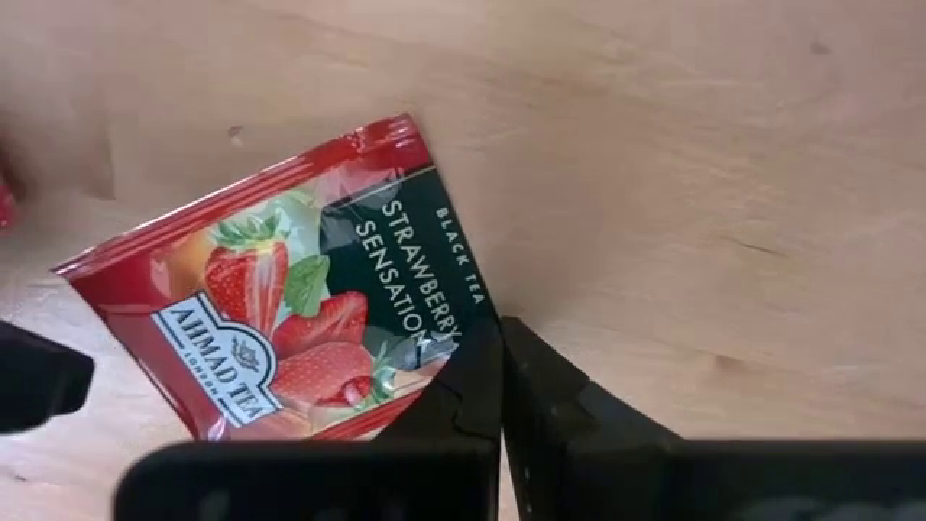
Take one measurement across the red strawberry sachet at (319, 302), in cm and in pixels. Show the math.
True size ~ 7.6 cm
Edge pixels: (152, 379), (463, 237)
Apparent size = sqrt((463 - 152)**2 + (379 - 237)**2) = 342 px
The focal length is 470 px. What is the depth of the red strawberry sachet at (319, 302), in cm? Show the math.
Depth = focal length * true size / apparent size = 470 * 7.6 / 342 = 10.4 cm
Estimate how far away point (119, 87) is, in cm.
9.4
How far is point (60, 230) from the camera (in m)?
0.110
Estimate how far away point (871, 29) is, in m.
0.073
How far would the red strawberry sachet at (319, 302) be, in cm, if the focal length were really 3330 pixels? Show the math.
Depth = focal length * true size / apparent size = 3330 * 7.6 / 342 = 74.0 cm
